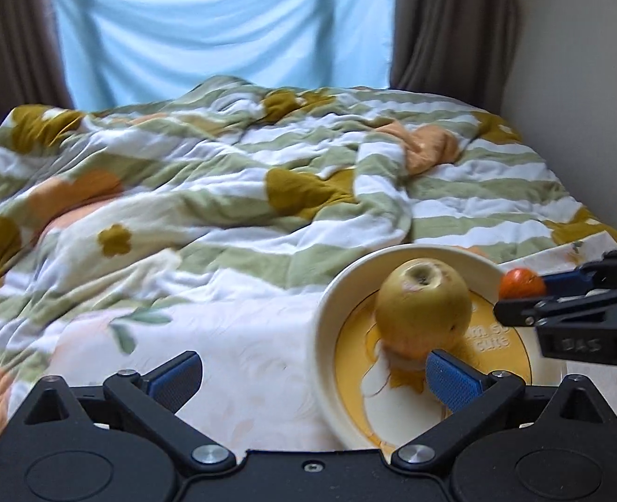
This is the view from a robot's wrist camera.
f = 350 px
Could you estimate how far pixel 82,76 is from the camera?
Estimated at 40 inches.
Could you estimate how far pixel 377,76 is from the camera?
Estimated at 50 inches.
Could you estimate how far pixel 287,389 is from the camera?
Estimated at 9 inches.
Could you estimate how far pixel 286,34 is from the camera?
Estimated at 44 inches.
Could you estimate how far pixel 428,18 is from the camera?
Estimated at 37 inches.
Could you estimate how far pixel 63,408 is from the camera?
Estimated at 3 inches.
